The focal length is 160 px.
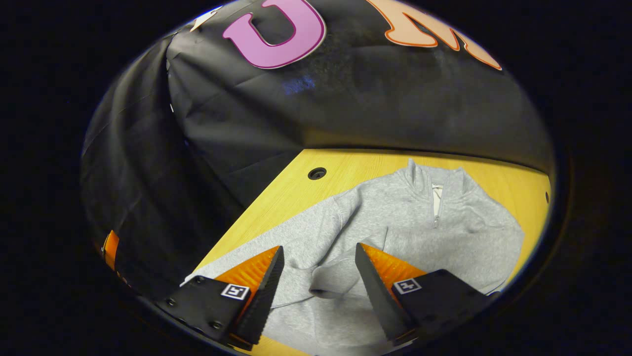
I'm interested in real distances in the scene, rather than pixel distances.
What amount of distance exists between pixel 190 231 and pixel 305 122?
0.762 meters

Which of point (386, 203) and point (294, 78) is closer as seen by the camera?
point (386, 203)

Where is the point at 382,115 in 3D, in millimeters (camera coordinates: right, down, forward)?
(165, -190, 344)

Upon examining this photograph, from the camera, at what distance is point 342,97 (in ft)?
1.122

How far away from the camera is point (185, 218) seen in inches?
22.05

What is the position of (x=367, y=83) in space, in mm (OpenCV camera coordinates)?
(117, -257, 288)

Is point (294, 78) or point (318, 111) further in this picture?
point (318, 111)

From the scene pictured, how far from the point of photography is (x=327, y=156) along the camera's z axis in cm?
51.3

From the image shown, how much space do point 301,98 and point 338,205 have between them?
32.9cm

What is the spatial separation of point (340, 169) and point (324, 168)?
52 millimetres

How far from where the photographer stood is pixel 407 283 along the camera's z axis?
0.063 m

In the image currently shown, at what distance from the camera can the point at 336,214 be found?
0.276 meters

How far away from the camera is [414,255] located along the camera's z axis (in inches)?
7.45

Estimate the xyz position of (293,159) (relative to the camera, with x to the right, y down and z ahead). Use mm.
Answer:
(-87, -93, 571)

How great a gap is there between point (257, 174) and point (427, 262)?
64.1cm

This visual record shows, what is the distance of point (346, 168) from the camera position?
1.444 feet

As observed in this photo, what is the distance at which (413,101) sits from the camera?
0.898ft

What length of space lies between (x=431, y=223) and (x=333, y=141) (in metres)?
0.381

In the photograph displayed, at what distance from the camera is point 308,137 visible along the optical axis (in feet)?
1.629

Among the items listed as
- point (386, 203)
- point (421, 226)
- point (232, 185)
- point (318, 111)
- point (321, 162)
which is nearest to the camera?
point (421, 226)

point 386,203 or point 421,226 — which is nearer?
point 421,226

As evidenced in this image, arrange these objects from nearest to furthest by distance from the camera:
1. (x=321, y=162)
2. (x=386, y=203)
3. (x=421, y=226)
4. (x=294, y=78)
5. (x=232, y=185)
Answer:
(x=421, y=226) < (x=386, y=203) < (x=294, y=78) < (x=321, y=162) < (x=232, y=185)

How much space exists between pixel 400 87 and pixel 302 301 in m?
0.505
